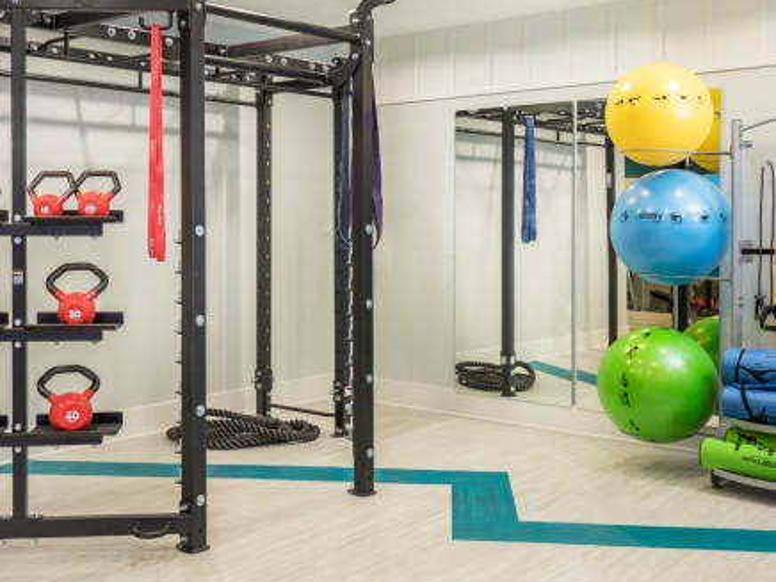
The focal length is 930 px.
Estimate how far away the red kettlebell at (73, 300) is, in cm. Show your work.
Edges: (45, 283), (108, 283)
Real size: about 25.9 cm
Apparent size = 108 - 45 = 63 px
Depth = focal length * real size / apparent size = 930 * 25.9 / 63 = 382.3 cm
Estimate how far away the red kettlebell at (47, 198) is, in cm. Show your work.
Edges: (28, 189), (74, 189)
Real size: about 18.9 cm
Apparent size = 74 - 28 = 46 px
Depth = focal length * real size / apparent size = 930 * 18.9 / 46 = 382.1 cm
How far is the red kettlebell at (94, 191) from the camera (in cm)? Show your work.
Edges: (74, 190), (121, 190)
Real size: about 19.1 cm
Apparent size = 121 - 74 = 47 px
Depth = focal length * real size / apparent size = 930 * 19.1 / 47 = 377.9 cm
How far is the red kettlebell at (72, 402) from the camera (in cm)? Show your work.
Edges: (68, 364), (68, 431)
Real size: about 26.8 cm
Apparent size = 431 - 364 = 67 px
Depth = focal length * real size / apparent size = 930 * 26.8 / 67 = 372.0 cm
